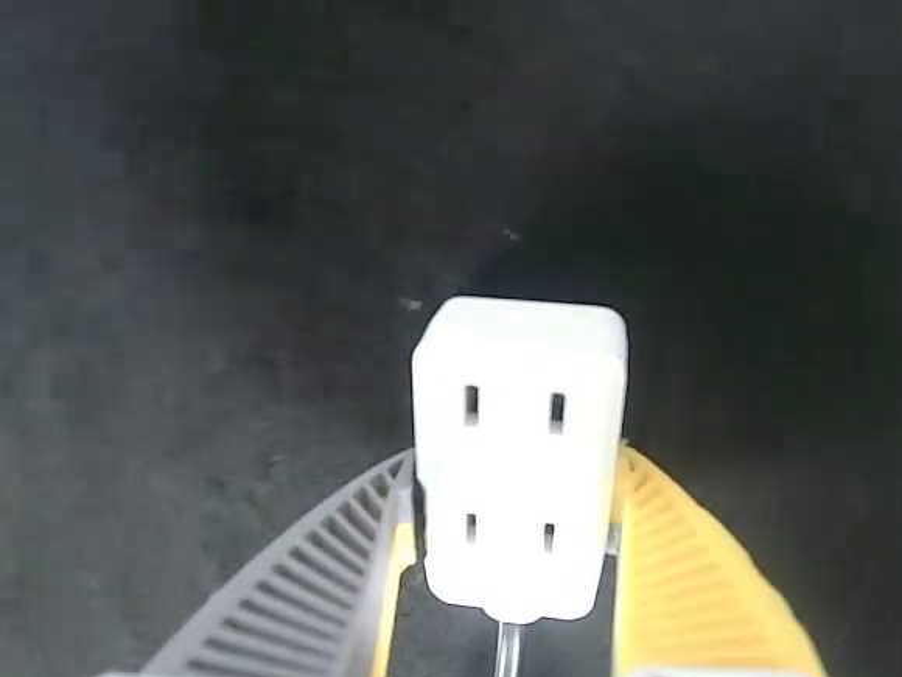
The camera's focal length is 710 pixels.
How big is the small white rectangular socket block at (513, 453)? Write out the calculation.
True size ≈ 5.5 cm
Edge pixels: (502, 620), (524, 300)
Apparent size = √((524 - 502)² + (620 - 300)²) = 321 px
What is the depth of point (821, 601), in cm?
14.2
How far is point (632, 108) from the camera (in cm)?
11.5
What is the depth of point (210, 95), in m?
0.122
